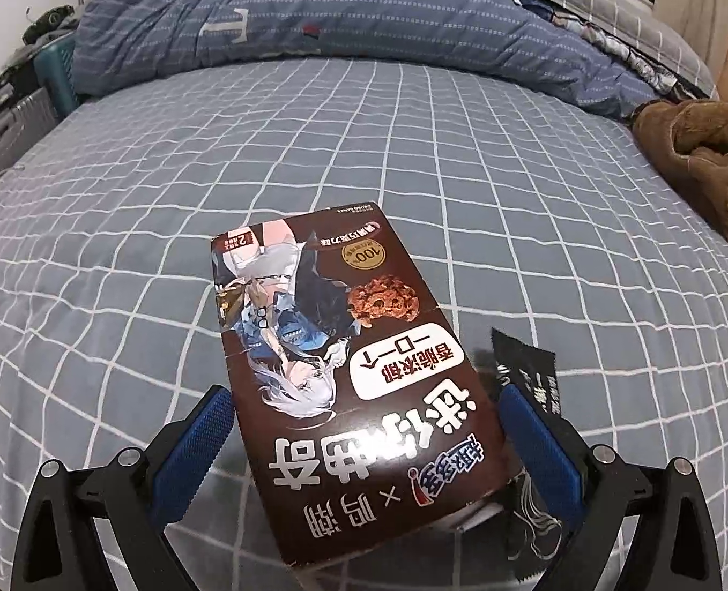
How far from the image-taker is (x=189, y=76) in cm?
55.1

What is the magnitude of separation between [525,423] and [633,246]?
0.271 metres

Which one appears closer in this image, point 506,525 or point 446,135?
point 506,525

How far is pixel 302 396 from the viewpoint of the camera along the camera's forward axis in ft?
0.358

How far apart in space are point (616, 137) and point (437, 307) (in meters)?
0.637

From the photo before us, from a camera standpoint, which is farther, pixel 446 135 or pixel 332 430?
pixel 446 135

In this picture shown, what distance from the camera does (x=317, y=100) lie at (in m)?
0.403

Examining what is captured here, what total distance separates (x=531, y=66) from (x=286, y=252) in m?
0.682

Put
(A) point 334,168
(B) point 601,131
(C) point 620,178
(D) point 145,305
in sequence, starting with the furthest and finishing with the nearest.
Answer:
1. (B) point 601,131
2. (C) point 620,178
3. (A) point 334,168
4. (D) point 145,305

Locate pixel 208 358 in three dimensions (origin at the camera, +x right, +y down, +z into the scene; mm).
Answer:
(-84, 34, 162)

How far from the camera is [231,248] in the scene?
5.74 inches

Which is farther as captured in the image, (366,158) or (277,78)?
(277,78)

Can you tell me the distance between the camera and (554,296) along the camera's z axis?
19.4cm

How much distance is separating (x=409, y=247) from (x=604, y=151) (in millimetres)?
436

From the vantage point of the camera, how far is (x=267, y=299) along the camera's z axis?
0.429 feet

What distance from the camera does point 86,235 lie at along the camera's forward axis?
0.713ft

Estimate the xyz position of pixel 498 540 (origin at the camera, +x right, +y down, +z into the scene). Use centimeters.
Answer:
(6.1, 11.0, 10.9)

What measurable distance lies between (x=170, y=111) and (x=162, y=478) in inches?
22.04

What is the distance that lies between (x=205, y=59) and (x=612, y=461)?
0.884 metres

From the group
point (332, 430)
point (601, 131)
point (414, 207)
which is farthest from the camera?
point (601, 131)

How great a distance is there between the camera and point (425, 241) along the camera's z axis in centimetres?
22.0

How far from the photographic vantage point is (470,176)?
0.282 meters

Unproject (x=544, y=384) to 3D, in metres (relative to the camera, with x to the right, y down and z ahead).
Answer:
(0.095, 0.047, 0.151)
